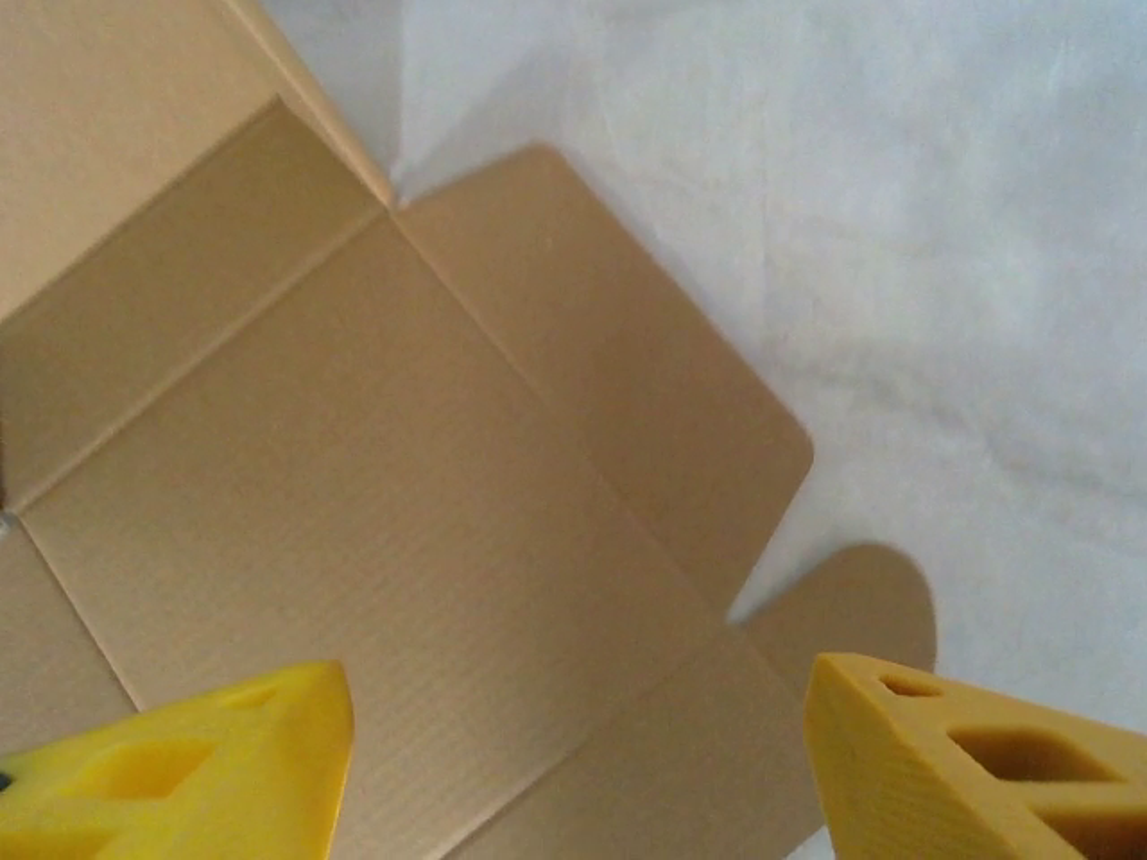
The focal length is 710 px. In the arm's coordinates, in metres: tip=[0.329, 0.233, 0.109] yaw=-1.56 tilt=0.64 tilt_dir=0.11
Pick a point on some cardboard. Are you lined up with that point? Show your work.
Cardboard: pixel (436, 443)
Spot straight below the gripper: (602, 630)
Error right in the image ≈ -0.045 m
Error up in the image ≈ 0.050 m
Image right, in the arm's axes = (cos(yaw), sin(yaw)) = (cos(-1.56), sin(-1.56)) = (0.011, -1.000)
Image up, in the arm's axes = (-sin(yaw), cos(yaw)) = (1.000, 0.011)
Move = error right × image right + error up × image up = -0.045 × (0.011, -1.000) + 0.050 × (1.000, 0.011) = (0.050, 0.046) m
New position = tip + move = (0.329, 0.233) + (0.050, 0.046) = (0.379, 0.279) m
Length of the move = √(0.050² + 0.046²) = 0.068 m
Lined up (within 0.02 m)? 0.068 ≥ 0.02, so no
